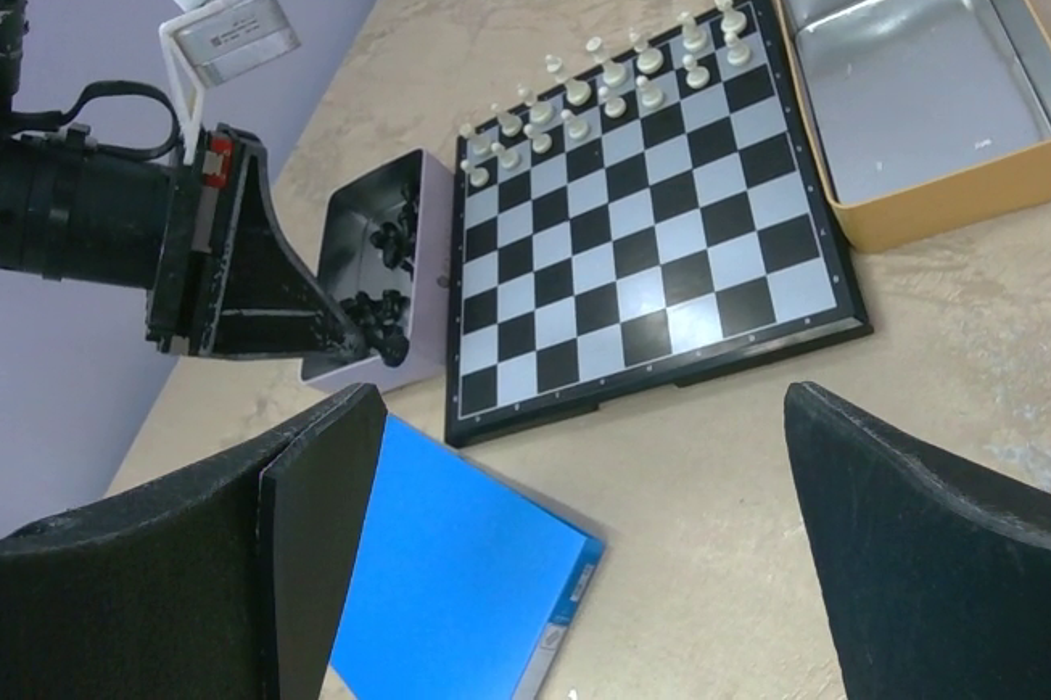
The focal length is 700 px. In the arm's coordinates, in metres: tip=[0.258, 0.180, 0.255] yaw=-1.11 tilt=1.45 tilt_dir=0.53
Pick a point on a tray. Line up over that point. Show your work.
Tray: at (934, 84)
Where the gripper would land: (850, 579)
Offset right in the image: about 0.103 m
Offset up in the image: about 0.267 m
Image right, in the arm's axes = (cos(yaw), sin(yaw)) = (cos(-1.11), sin(-1.11)) = (0.445, -0.896)
Image up, in the arm's axes = (-sin(yaw), cos(yaw)) = (0.896, 0.445)
Move = offset right * image right + offset up * image up = 0.103 * (0.445, -0.896) + 0.267 * (0.896, 0.445) = (0.285, 0.027) m
New position = tip + move = (0.258, 0.180) + (0.285, 0.027) = (0.543, 0.207) m
Length of the move = sqrt(0.285^2 + 0.027^2) = 0.286 m
Already lined up (within 0.02 m)? 0.286 >= 0.02, so no
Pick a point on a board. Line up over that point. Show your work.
Board: at (654, 272)
Where the gripper would land: (850, 579)
Offset right in the image: about -0.080 m
Offset up in the image: about 0.189 m
Image right, in the arm's axes = (cos(yaw), sin(yaw)) = (cos(-1.11), sin(-1.11)) = (0.445, -0.896)
Image up, in the arm's axes = (-sin(yaw), cos(yaw)) = (0.896, 0.445)
Move = offset right * image right + offset up * image up = -0.080 * (0.445, -0.896) + 0.189 * (0.896, 0.445) = (0.134, 0.156) m
New position = tip + move = (0.258, 0.180) + (0.134, 0.156) = (0.392, 0.336) m
Length of the move = sqrt(0.134^2 + 0.156^2) = 0.206 m
Already lined up (within 0.02 m)? 0.206 >= 0.02, so no
